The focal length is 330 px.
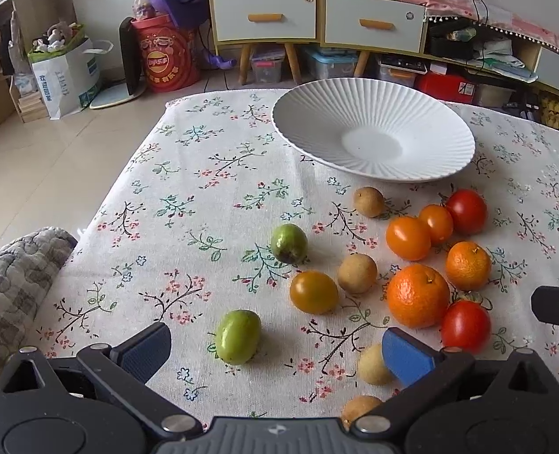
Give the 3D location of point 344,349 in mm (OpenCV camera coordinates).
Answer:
(41, 76, 194)

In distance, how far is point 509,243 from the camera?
244 mm

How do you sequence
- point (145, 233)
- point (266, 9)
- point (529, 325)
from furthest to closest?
point (266, 9), point (145, 233), point (529, 325)

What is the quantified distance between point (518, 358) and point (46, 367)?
137mm

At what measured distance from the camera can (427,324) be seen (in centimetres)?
18.7

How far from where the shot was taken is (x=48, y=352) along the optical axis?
0.19 meters

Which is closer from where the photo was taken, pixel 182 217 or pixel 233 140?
pixel 182 217

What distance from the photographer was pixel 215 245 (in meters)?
0.25

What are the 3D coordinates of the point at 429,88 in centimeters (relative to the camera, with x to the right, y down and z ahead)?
(58.3, -55.0, 111.8)

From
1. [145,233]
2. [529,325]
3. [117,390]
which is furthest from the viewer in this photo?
[145,233]

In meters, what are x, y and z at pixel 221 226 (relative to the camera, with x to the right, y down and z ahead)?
(-0.048, 0.000, 0.271)

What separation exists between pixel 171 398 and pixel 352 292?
0.14 m

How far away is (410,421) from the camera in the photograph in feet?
0.19

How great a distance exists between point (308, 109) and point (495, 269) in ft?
0.81

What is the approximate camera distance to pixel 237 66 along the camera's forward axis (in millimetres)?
1213

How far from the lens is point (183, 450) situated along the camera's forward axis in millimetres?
48

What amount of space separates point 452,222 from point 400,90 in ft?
0.68

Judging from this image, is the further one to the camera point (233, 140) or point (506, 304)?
point (233, 140)

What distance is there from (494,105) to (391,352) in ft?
4.82

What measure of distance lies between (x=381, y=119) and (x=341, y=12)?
0.87 meters

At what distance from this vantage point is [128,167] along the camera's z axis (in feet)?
1.14

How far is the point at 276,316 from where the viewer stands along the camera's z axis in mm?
213

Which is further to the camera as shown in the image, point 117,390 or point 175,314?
point 175,314
